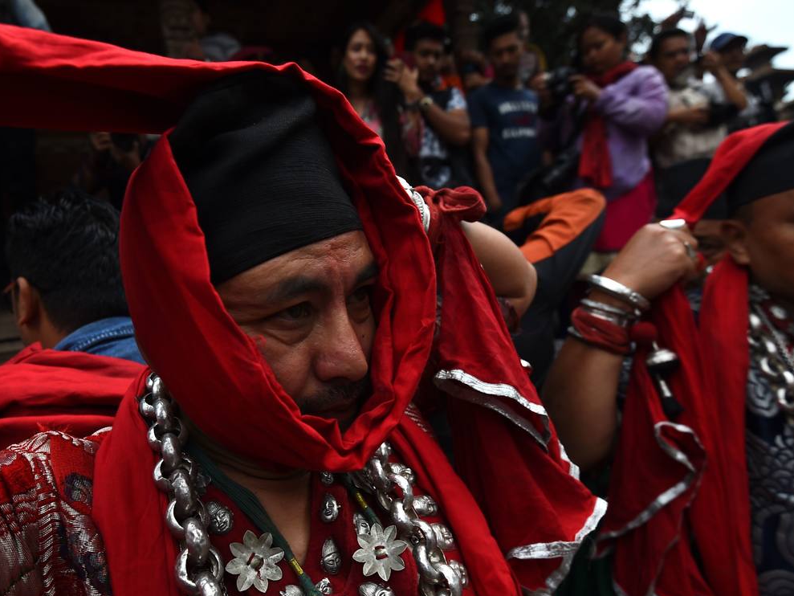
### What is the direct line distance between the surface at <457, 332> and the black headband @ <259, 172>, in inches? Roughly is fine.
They're about 11 in apart.

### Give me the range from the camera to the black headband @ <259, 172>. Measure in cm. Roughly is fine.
The camera is 63 cm from the black headband @ <259, 172>.

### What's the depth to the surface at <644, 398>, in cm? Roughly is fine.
About 102 cm.

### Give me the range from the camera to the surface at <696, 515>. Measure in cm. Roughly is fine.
I'd estimate 101 cm.

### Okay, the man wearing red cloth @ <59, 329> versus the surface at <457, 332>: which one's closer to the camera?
The surface at <457, 332>, I think.

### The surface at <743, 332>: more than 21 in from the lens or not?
Yes.

